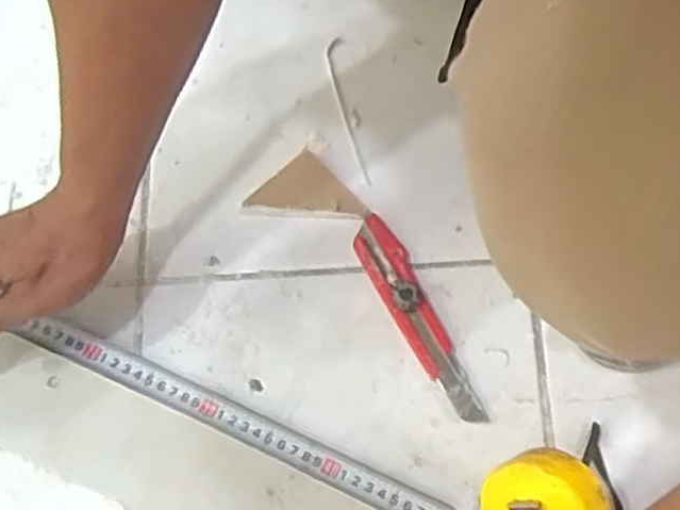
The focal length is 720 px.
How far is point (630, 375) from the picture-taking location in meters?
0.496

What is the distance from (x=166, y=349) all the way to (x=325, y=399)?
12.4 cm

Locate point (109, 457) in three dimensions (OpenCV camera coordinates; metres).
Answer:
(-0.156, 0.141, 0.505)

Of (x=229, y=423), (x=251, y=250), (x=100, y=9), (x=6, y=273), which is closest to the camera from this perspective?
(x=100, y=9)

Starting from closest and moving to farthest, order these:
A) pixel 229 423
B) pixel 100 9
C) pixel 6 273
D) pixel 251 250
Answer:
pixel 100 9, pixel 6 273, pixel 229 423, pixel 251 250

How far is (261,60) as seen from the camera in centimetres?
62.2

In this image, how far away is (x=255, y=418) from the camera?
514 mm

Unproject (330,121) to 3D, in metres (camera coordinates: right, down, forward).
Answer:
(-0.004, -0.106, 0.599)

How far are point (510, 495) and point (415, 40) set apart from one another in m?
0.382

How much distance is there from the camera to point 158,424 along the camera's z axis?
516mm

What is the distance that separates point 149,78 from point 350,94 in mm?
227

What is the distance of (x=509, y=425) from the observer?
497 mm

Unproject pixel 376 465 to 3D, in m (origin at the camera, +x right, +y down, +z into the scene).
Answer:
(0.027, 0.148, 0.494)

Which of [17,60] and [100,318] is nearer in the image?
[100,318]

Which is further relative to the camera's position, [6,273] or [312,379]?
[312,379]

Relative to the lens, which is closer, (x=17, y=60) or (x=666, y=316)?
(x=666, y=316)

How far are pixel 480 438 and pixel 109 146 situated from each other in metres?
0.305

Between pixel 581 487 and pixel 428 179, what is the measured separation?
266mm

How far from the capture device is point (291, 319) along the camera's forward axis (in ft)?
1.776

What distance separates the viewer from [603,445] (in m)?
0.480

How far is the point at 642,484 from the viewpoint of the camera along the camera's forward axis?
1.552ft

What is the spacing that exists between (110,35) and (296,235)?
0.212 m

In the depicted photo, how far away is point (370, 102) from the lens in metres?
0.602
